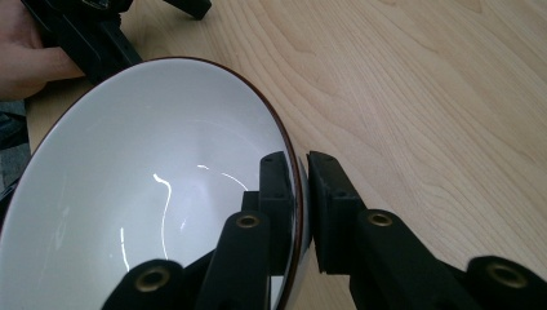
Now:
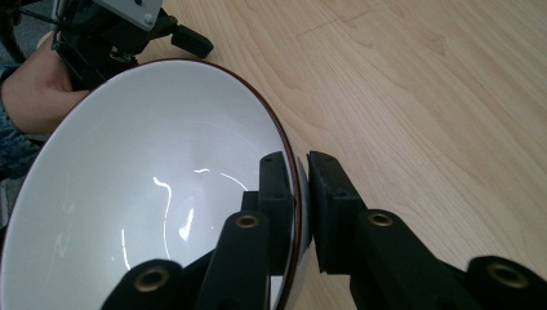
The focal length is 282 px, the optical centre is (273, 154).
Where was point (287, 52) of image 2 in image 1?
[296, 11]
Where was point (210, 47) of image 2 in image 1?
[208, 4]
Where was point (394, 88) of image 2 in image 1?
[422, 51]
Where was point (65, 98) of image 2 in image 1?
[32, 56]
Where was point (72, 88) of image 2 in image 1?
[42, 45]
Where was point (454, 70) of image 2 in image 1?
[494, 30]
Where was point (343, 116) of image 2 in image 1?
[363, 84]
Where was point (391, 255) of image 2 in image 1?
on the gripper
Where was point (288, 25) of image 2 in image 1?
out of view
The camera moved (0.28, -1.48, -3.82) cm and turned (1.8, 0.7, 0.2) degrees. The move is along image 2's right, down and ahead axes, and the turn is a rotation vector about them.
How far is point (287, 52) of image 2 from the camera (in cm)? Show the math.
Same point in image 1: (296, 11)
Lens distortion: small
Corrected for the turn = (296, 11) rotated by (-1.8, -0.7, -0.2) degrees = (292, 22)
Shift in y = 22 - 52 = -30 px
Pixels from centre = 22 - 154 = -132 px
Depth = (focal length * move down - pixels from centre * move ahead) / shift = (282 * (-1.48) - (-132) * (-3.82)) / (-30) = (-417.36 - 504.24) / (-30) = -921.6 / (-30) = 30.7 cm
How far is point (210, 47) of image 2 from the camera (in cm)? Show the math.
Same point in image 1: (208, 4)
Lens distortion: small
Corrected for the turn = (208, 4) rotated by (-1.8, -0.7, -0.2) degrees = (205, 15)
Shift in y = 15 - 47 = -32 px
Pixels from centre = 15 - 154 = -139 px
Depth = (focal length * move down - pixels from centre * move ahead) / shift = (282 * (-1.48) - (-139) * (-3.82)) / (-32) = (-417.36 - 530.98) / (-32) = -948.34 / (-32) = 29.6 cm
